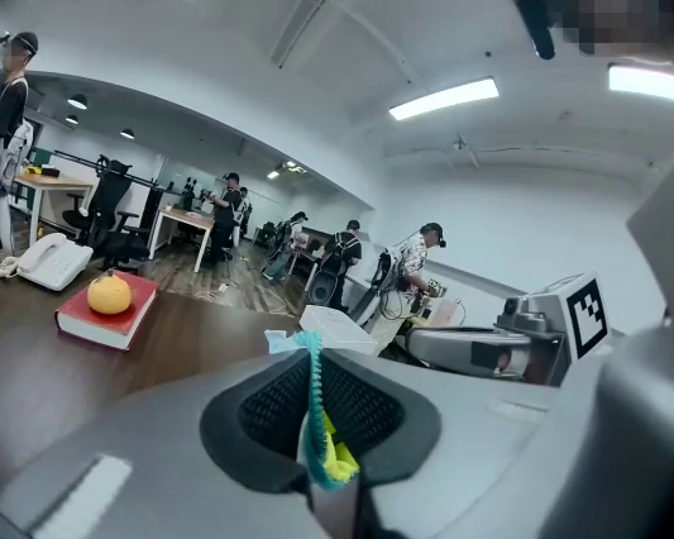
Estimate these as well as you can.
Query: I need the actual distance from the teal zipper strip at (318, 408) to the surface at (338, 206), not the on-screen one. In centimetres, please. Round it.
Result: roughly 487 centimetres
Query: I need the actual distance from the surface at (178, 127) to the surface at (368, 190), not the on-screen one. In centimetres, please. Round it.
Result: roughly 490 centimetres
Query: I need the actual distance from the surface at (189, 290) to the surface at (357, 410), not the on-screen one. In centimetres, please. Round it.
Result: roughly 254 centimetres
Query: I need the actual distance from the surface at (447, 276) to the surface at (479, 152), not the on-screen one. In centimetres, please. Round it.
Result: roughly 193 centimetres
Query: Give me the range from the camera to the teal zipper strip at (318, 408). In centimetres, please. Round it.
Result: roughly 10 centimetres
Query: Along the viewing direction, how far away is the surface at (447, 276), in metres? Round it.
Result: roughly 2.64 metres
